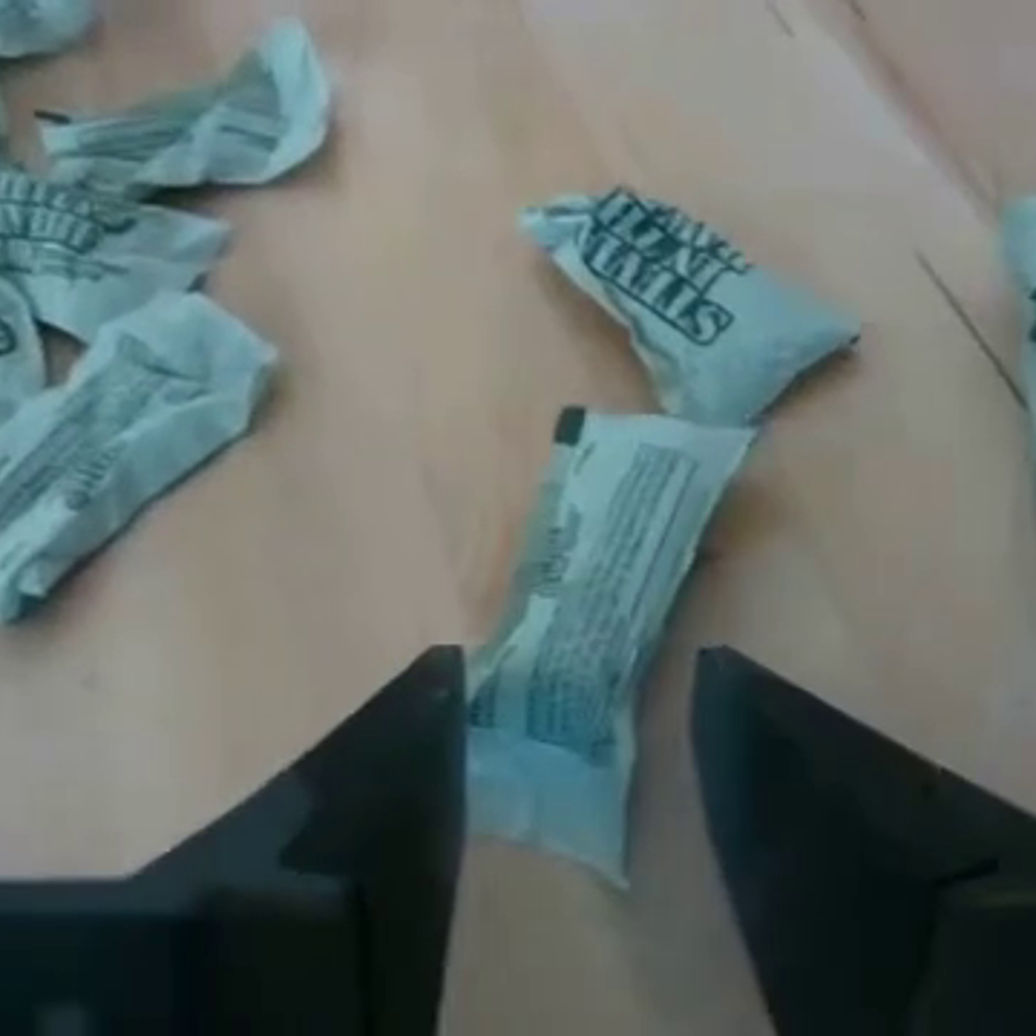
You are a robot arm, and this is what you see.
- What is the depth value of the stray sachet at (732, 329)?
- I'd estimate 4.9 in.
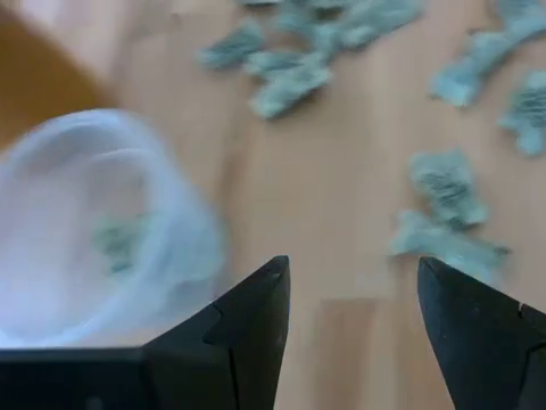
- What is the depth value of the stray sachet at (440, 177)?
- I'd estimate 8.1 in.
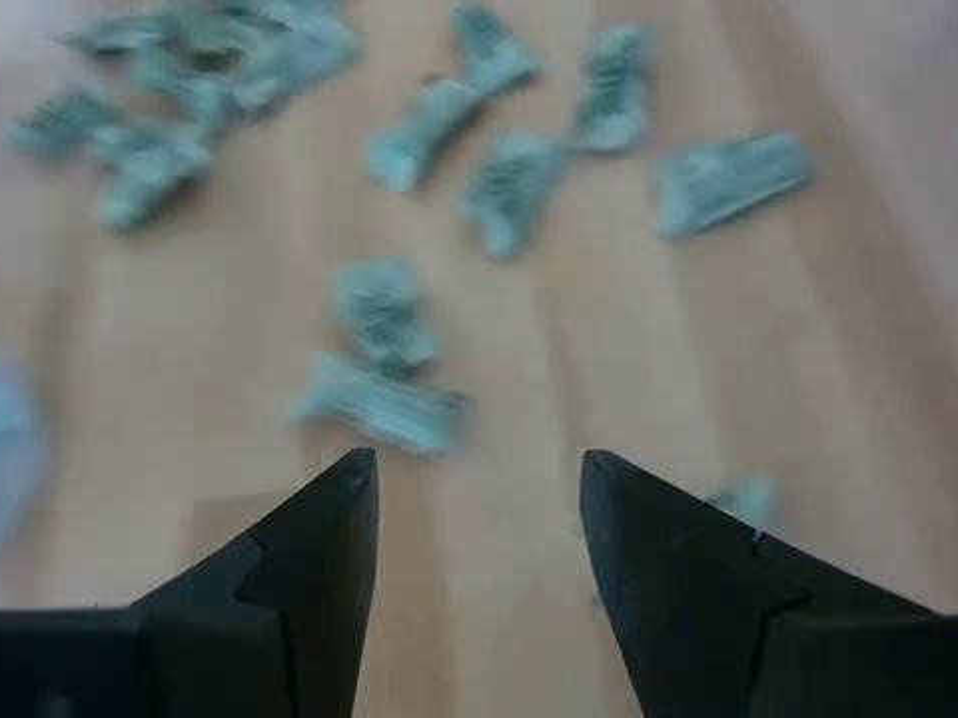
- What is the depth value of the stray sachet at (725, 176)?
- I'd estimate 8.9 in.
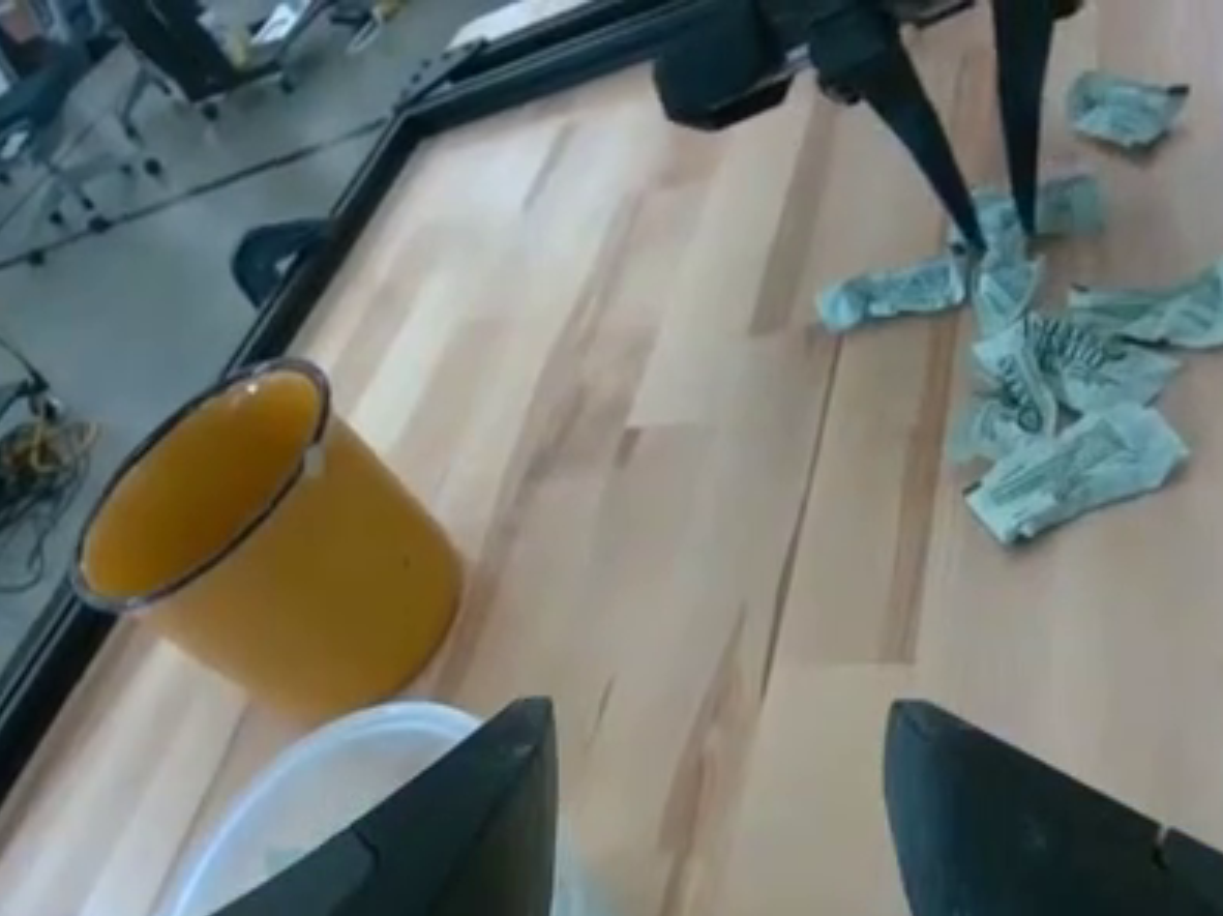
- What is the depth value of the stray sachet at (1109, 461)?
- I'd estimate 11.4 in.
